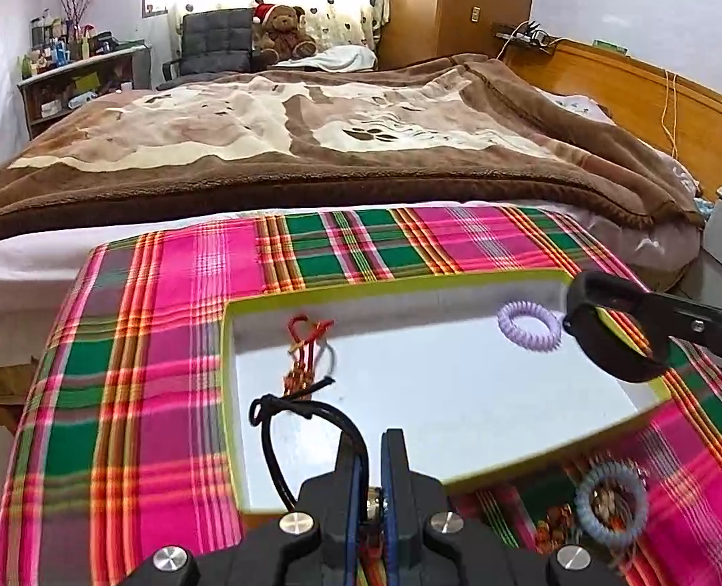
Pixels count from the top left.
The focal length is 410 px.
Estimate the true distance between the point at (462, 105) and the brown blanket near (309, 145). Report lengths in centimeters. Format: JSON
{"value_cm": 87.5}

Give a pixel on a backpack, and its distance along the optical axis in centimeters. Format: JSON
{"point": null, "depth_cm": null}

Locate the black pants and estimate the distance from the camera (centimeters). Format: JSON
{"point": null, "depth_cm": null}

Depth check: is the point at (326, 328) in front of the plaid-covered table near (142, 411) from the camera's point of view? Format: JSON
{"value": false}

